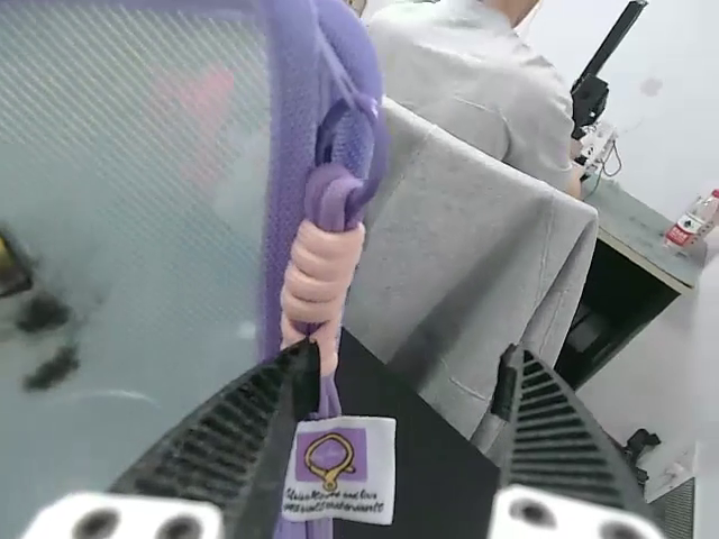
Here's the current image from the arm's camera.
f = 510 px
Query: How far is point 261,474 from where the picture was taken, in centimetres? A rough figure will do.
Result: 9
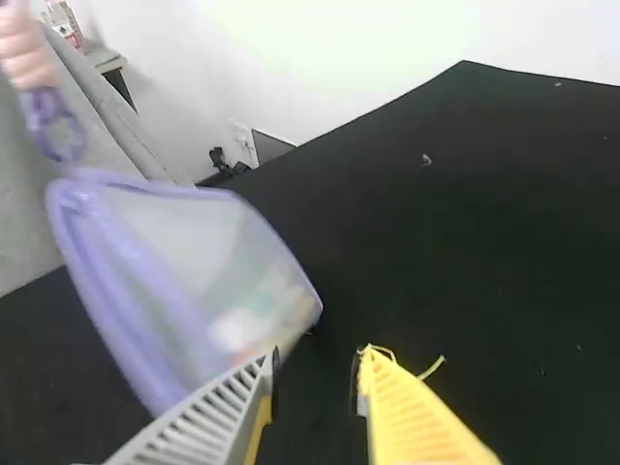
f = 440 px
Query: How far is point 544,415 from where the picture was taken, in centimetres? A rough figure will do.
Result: 27
